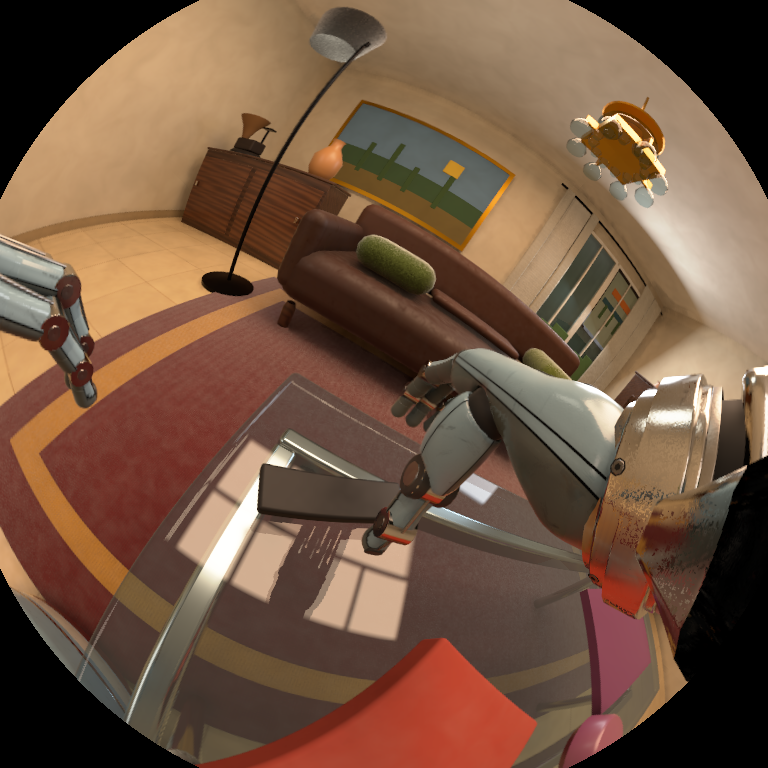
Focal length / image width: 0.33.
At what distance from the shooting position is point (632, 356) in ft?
9.733

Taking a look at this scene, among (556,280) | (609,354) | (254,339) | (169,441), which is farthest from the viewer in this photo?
(609,354)

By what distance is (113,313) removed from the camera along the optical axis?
64.4cm

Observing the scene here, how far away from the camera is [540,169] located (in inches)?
83.76

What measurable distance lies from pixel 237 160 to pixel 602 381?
18.707ft

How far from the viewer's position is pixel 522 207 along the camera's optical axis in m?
2.480

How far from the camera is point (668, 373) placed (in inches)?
83.67

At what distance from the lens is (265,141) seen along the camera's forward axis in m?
2.095

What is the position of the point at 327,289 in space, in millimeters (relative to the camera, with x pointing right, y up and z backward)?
(-255, 427, -1088)

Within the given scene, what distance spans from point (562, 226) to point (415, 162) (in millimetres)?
2113

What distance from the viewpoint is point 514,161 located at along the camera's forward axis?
7.113 feet

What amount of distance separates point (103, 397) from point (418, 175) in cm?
363.1

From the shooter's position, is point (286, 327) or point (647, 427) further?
point (286, 327)

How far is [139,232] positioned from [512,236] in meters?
4.126

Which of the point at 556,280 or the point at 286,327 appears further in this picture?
the point at 556,280

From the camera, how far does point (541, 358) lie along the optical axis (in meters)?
1.385

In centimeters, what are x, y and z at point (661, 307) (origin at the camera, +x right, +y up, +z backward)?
(490.0, 135.1, -245.4)

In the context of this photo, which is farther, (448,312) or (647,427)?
(448,312)

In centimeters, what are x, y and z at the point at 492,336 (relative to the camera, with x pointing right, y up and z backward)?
(67.8, 29.7, -148.8)

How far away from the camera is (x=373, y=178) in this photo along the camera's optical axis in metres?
2.592

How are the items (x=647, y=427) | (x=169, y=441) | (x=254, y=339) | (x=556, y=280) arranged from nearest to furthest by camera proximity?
1. (x=647, y=427)
2. (x=169, y=441)
3. (x=254, y=339)
4. (x=556, y=280)

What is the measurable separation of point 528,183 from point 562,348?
2487 mm

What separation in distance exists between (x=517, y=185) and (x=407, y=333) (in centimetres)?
314.4
